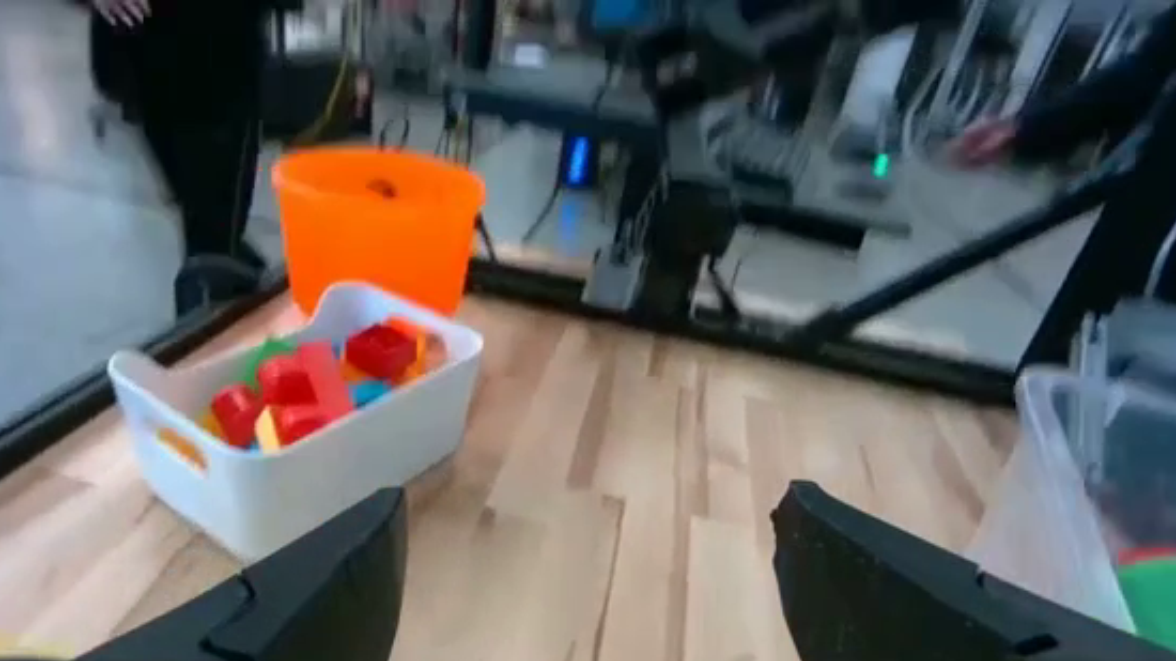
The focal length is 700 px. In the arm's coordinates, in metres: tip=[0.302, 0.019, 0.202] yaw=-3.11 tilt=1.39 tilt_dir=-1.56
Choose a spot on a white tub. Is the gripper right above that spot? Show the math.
White tub: pixel (221, 471)
Spot straight below the gripper: below the picture
Offset right in the picture ≈ -0.142 m
Offset up in the picture ≈ 0.187 m
Picture right, in the arm's axes = (cos(yaw), sin(yaw)) = (cos(-3.11), sin(-3.11)) = (-1.000, -0.032)
Picture up, in the arm's axes = (-sin(yaw), cos(yaw)) = (0.032, -1.000)
Move = offset right × picture right + offset up × picture up = -0.142 × (-1.000, -0.032) + 0.187 × (0.032, -1.000) = (0.148, -0.182) m
Target = tip + move = (0.302, 0.019) + (0.148, -0.182) = (0.450, -0.163) m
Length of the move = √(0.148² + (-0.182)²) = 0.235 m
Lined up (within 0.02 m)? 0.235 ≥ 0.02, so no
